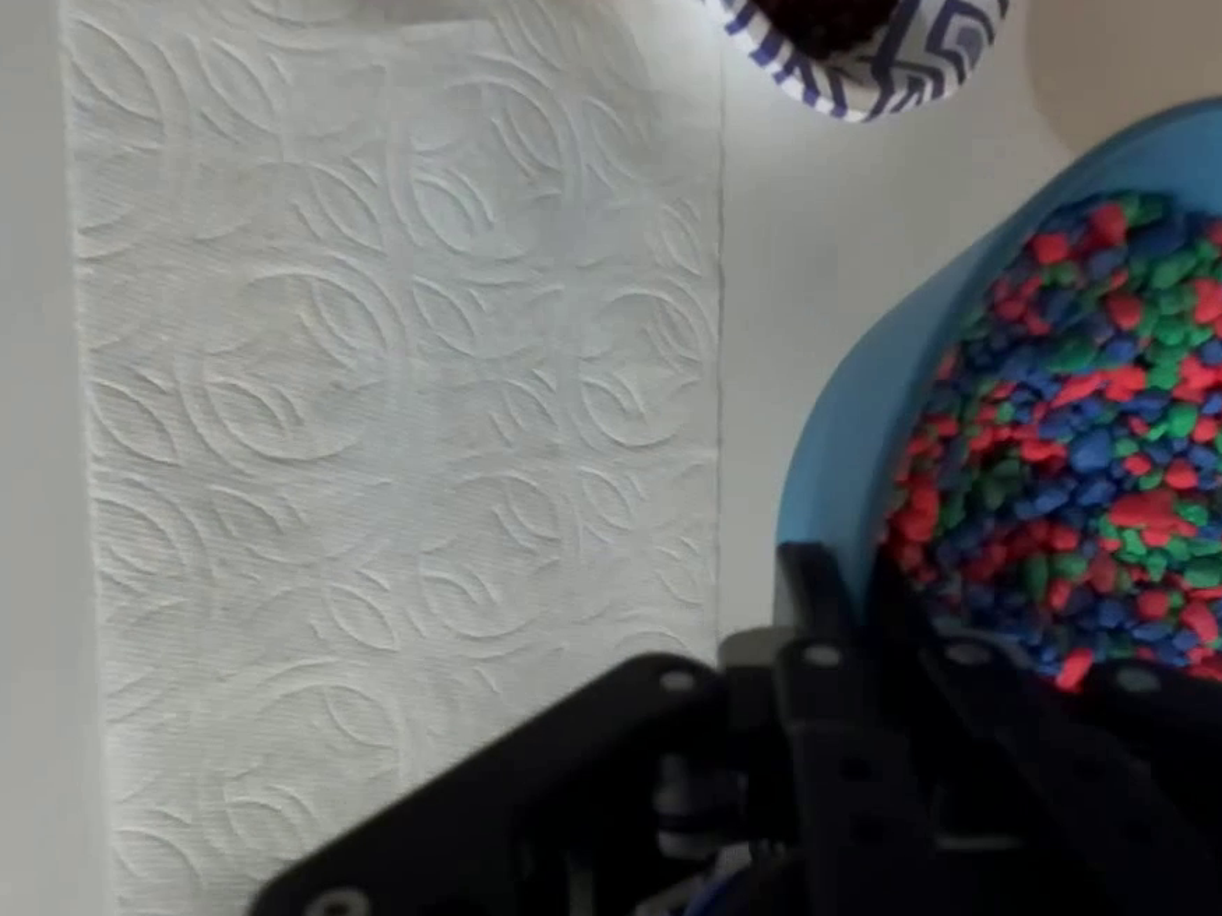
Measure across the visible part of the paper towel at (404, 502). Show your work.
True size ≈ 17.7 cm
Edge pixels: (94, 502), (714, 502)
Apparent size = 714 - 94 = 620 px
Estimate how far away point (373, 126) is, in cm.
26.0
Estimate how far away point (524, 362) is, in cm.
29.0
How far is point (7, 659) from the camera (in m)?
0.228
